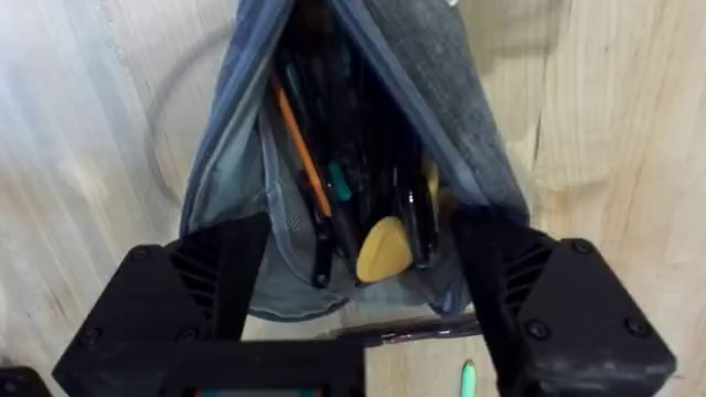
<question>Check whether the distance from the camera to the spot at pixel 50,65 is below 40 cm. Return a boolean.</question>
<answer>True</answer>
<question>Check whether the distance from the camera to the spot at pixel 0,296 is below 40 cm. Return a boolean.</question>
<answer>True</answer>
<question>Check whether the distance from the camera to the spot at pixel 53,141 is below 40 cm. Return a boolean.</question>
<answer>True</answer>
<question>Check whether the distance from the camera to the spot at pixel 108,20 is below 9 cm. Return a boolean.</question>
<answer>False</answer>
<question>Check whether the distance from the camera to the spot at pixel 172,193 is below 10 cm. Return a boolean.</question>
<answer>False</answer>
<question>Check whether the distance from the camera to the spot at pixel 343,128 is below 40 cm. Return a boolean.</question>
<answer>True</answer>
